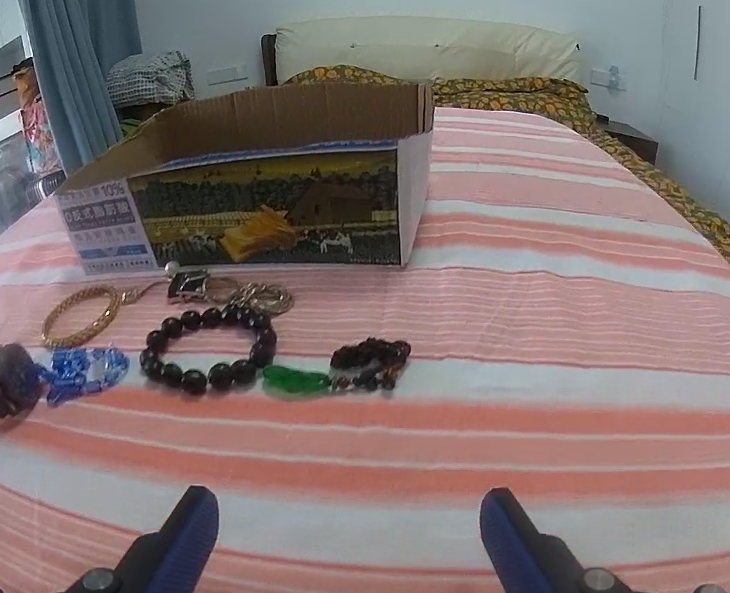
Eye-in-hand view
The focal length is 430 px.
farther of the spot at pixel 62,529 and the spot at pixel 397,40: the spot at pixel 397,40
the spot at pixel 74,344 rearward offset from the spot at pixel 410,572: 4.6 inches
lens-to-spot at pixel 498,587 distance: 4.6 inches
the spot at pixel 475,229 ↔ the spot at pixel 410,572 distance: 9.9 inches
viewer distance to the spot at pixel 475,229: 12.5 inches
the spot at pixel 62,529 → the spot at pixel 397,40 length: 94.4 inches
the spot at pixel 541,370 depth estimate: 7.8 inches
